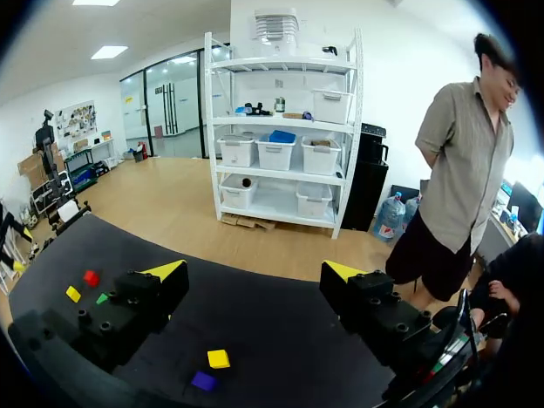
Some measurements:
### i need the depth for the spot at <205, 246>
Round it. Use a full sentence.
The spot at <205, 246> lies at roughly 147 centimetres from the camera.

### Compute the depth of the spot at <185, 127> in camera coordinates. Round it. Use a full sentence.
In camera coordinates, the spot at <185, 127> has a depth of 321 centimetres.

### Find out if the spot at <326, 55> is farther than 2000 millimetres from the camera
No

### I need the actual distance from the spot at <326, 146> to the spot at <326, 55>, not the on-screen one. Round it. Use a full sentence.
The 3D distance between the spot at <326, 146> and the spot at <326, 55> comes to 72 centimetres.

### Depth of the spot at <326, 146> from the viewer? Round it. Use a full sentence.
The distance between the lens and the spot at <326, 146> is 136 centimetres.

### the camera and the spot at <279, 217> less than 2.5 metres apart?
Yes

